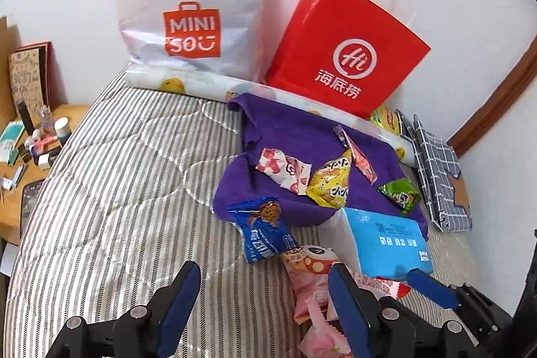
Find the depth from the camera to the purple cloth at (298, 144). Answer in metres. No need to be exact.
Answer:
About 0.37 m
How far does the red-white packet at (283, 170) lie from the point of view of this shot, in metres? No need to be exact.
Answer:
About 0.29 m
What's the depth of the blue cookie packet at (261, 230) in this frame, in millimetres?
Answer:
About 227 mm
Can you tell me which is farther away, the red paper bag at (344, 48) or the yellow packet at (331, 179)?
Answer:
The red paper bag
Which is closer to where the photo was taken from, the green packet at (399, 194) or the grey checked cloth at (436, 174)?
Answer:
The green packet
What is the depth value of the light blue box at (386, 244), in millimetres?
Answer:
About 240 mm
